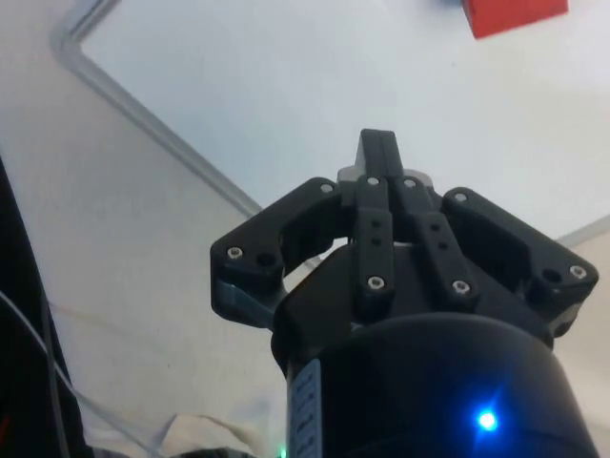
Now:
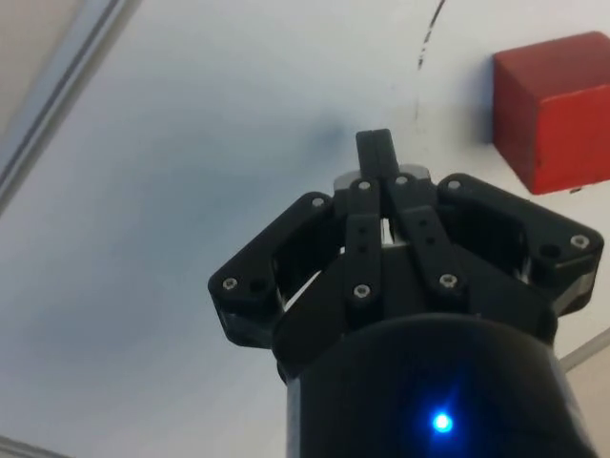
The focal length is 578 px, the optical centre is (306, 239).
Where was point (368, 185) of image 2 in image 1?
moved
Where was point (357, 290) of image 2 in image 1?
moved
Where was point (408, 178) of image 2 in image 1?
moved
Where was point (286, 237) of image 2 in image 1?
moved
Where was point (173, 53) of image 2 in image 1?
out of view
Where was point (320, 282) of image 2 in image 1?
moved
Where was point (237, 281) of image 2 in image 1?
moved
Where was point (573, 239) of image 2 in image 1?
moved
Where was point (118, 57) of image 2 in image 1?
out of view
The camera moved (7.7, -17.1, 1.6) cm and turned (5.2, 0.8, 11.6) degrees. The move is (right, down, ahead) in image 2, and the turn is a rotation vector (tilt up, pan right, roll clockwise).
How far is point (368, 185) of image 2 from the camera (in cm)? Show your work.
Same point in image 1: it moved, so can't triangulate
Estimated depth ~ 18.6 cm
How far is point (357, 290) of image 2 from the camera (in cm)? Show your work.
Same point in image 1: it moved, so can't triangulate
Estimated depth ~ 13.6 cm
